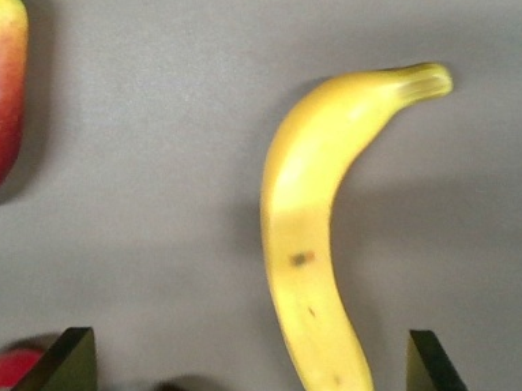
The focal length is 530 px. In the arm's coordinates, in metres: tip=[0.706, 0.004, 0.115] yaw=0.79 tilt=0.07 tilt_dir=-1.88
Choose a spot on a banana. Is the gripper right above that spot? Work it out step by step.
Banana: at (319, 236)
Where the gripper would land: (272, 271)
Error right in the image ≈ 0.022 m
Error up in the image ≈ 0.016 m
Image right, in the arm's axes = (cos(yaw), sin(yaw)) = (cos(0.79), sin(0.79)) = (0.704, 0.710)
Image up, in the arm's axes = (-sin(yaw), cos(yaw)) = (-0.710, 0.704)
Move = error right × image right + error up × image up = 0.022 × (0.704, 0.710) + 0.016 × (-0.710, 0.704) = (0.004, 0.027) m
Target = tip + move = (0.706, 0.004) + (0.004, 0.027) = (0.710, 0.031) m
Distance to move = √(0.004² + 0.027²) = 0.027 m
Lined up (within 0.02 m)? 0.027 ≥ 0.02, so no
